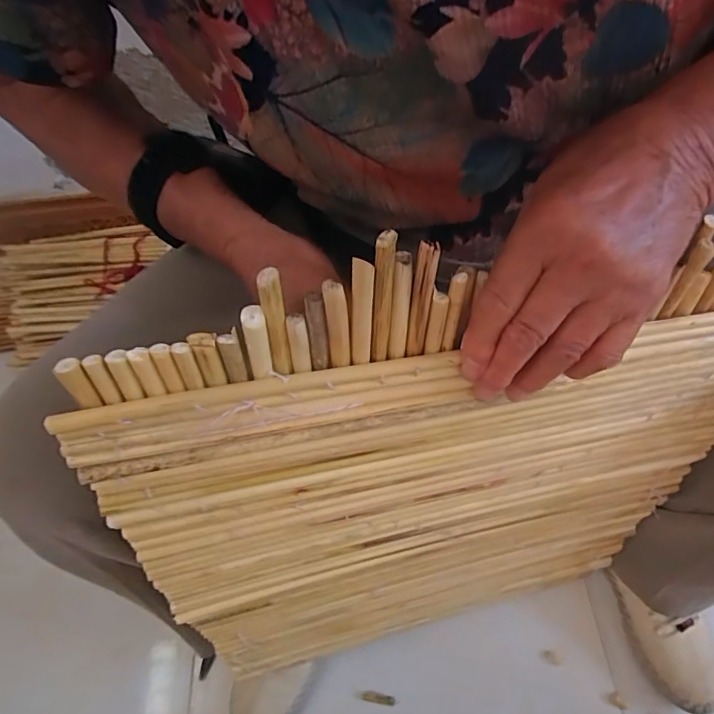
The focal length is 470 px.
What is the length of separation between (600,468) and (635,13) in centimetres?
29.6

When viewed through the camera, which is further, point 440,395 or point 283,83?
point 440,395

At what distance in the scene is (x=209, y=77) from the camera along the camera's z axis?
0.737 ft

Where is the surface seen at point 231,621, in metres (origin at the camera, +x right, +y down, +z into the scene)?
(-0.099, 0.214, 0.383)

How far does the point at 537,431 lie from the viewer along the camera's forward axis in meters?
0.294

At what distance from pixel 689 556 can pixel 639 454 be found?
0.628ft

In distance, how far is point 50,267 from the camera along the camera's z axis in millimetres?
821

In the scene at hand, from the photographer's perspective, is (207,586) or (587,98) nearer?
(587,98)

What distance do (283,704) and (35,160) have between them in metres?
0.915

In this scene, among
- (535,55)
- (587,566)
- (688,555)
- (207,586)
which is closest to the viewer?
(535,55)

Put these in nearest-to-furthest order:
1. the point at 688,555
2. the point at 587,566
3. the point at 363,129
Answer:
1. the point at 363,129
2. the point at 688,555
3. the point at 587,566

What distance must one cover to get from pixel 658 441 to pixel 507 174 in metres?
0.234

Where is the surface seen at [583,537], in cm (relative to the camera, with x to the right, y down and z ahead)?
(23.0, 18.2, 45.0)

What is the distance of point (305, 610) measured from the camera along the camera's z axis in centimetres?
40.8

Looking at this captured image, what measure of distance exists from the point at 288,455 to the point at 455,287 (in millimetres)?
125

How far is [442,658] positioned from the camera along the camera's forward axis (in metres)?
0.566

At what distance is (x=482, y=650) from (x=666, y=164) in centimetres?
58.7

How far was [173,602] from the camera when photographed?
0.336 meters

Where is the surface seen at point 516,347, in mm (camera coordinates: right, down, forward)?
(73, -4, 205)

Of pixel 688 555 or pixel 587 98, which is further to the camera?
pixel 688 555

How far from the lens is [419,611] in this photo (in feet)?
1.581

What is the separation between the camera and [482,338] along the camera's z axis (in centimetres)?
21.0

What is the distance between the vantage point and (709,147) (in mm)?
181
